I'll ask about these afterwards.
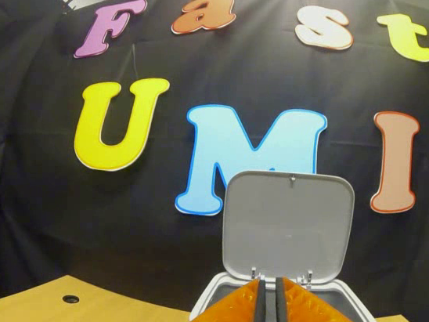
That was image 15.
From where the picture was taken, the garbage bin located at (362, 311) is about 20.7 centimeters away.
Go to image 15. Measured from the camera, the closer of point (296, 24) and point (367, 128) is point (367, 128).
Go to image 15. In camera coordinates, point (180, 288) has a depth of 59.8 centimeters.
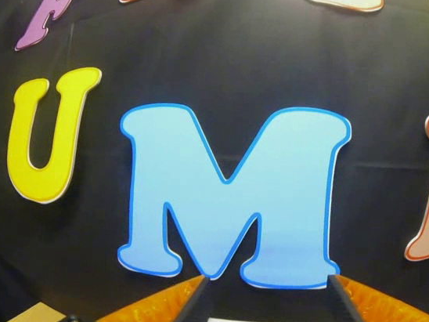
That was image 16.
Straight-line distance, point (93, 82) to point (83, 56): 9.9 centimeters.
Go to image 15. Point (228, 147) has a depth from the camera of 58.5 centimeters.
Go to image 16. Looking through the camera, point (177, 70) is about 37.6 centimeters away.
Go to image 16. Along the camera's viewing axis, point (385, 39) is 30.3 centimeters out.
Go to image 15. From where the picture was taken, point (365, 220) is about 51.8 centimeters away.
